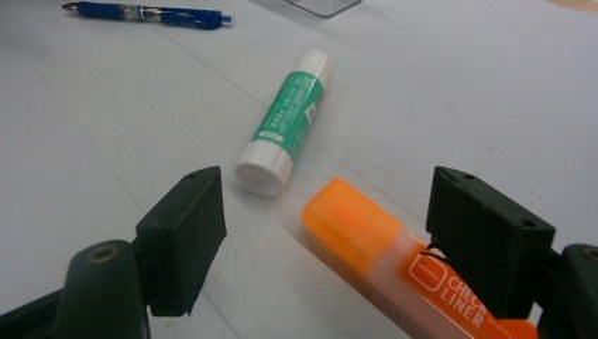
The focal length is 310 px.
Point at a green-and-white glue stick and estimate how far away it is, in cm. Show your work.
Position in the image: (289, 120)
Edge pixels: (267, 112), (307, 132)
Size in pixels = sqrt((307 - 267)^2 + (132 - 112)^2) = 45 px
Physical size: about 2.3 cm
Distance = focal length * physical size / size in pixels = 310 * 2.3 / 45 = 15.8 cm
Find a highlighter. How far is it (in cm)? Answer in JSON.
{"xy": [365, 233], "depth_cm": 12.2}
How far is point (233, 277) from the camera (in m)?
0.130
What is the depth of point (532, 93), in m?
0.209
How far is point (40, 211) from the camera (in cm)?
14.8
